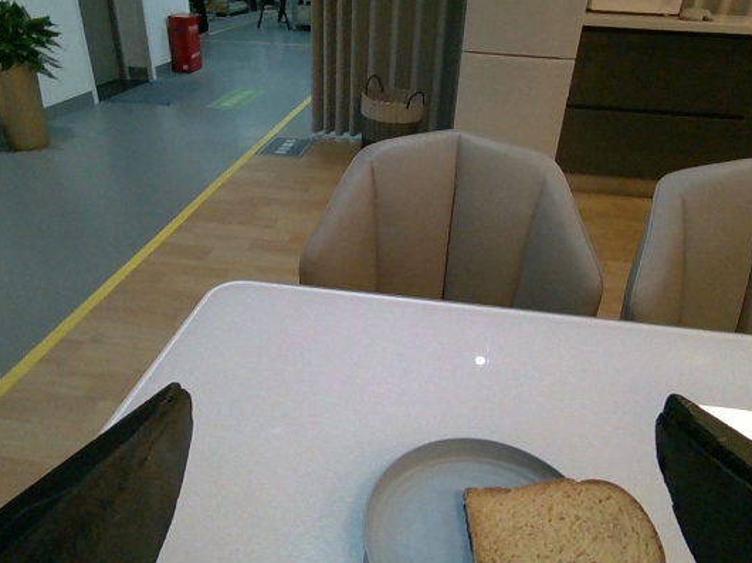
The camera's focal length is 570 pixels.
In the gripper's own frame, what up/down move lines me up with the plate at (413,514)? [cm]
34.8 centimeters down.

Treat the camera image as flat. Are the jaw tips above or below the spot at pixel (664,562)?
Above.

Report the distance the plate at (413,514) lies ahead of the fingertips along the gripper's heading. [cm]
25.1 centimeters forward.

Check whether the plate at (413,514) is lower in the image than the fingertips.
Yes.

